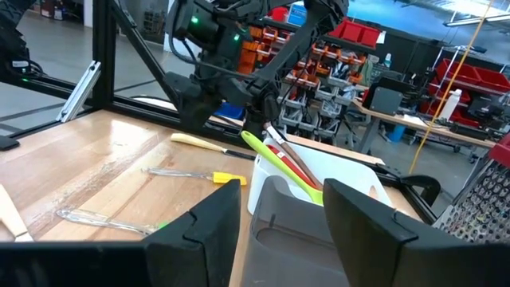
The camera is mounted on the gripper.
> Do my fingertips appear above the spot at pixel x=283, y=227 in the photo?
yes
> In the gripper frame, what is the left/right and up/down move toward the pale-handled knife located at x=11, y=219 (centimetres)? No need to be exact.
left 27 centimetres / down 12 centimetres
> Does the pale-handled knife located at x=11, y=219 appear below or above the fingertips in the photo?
below
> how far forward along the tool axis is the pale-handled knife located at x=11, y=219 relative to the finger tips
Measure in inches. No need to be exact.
5 inches
